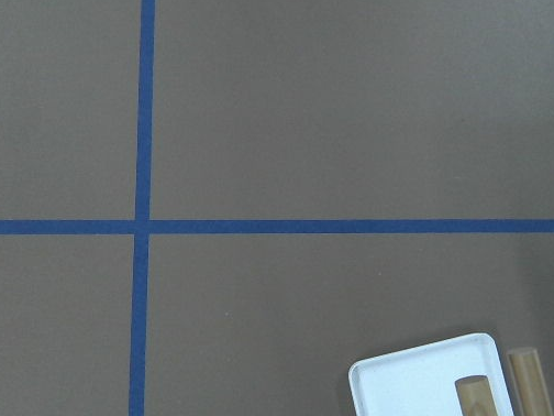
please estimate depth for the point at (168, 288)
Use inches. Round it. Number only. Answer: 14
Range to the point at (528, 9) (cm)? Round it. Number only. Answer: 40
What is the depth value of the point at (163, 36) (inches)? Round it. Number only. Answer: 15
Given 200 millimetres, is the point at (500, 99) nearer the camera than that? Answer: no
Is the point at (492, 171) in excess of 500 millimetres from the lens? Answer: no
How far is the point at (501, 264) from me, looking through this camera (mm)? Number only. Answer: 366
